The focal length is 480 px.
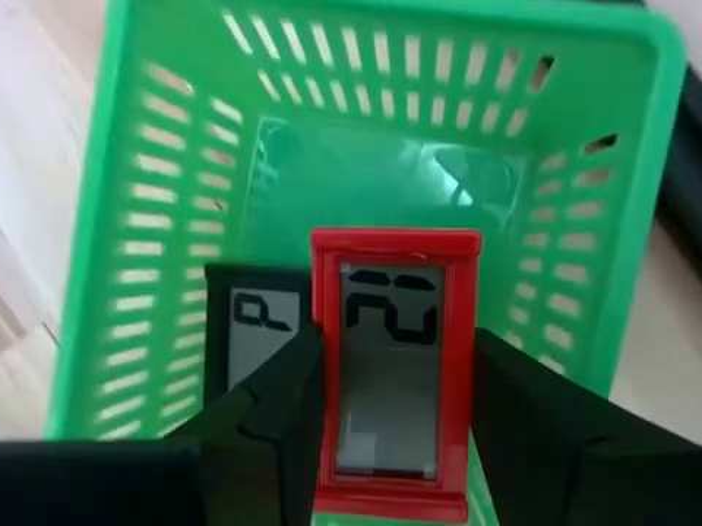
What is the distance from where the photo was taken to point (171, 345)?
136 mm

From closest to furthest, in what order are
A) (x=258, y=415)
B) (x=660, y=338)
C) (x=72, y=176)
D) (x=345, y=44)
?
(x=258, y=415)
(x=345, y=44)
(x=660, y=338)
(x=72, y=176)

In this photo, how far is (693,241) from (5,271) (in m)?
0.228

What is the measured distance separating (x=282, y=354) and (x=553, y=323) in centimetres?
5.9

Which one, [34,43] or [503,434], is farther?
[34,43]

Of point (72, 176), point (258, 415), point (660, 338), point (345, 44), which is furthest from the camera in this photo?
point (72, 176)

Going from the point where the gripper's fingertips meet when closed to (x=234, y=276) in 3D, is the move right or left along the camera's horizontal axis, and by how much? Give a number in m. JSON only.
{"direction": "left", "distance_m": 0.045}

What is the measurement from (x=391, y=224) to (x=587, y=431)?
0.094 metres

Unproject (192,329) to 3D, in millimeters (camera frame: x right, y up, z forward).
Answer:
(-48, -20, 143)

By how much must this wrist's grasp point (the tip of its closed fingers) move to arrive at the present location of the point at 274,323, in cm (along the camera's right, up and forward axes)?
(-3.3, 0.1, 3.2)

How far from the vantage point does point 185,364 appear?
0.469 ft

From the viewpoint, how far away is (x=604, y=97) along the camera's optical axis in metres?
0.094

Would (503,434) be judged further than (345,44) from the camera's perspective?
No

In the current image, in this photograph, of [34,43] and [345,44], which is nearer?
[345,44]

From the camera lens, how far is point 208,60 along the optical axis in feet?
0.389

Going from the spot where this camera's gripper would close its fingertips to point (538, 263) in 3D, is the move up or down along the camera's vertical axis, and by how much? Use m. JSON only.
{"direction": "up", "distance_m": 0.019}

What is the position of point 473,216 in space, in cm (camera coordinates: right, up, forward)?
(3.7, 1.4, 14.2)

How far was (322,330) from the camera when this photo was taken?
0.101 m

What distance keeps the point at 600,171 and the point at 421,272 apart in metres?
0.042

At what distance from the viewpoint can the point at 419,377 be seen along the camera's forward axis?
0.097m

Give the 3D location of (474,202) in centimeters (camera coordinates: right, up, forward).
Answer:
(3.7, 1.8, 14.2)

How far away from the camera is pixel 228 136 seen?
0.460ft

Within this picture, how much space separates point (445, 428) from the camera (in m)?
0.096

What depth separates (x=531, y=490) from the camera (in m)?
0.072

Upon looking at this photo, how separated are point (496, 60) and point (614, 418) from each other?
73 millimetres

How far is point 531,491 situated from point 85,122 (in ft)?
0.577

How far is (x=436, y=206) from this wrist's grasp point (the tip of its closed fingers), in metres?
0.053
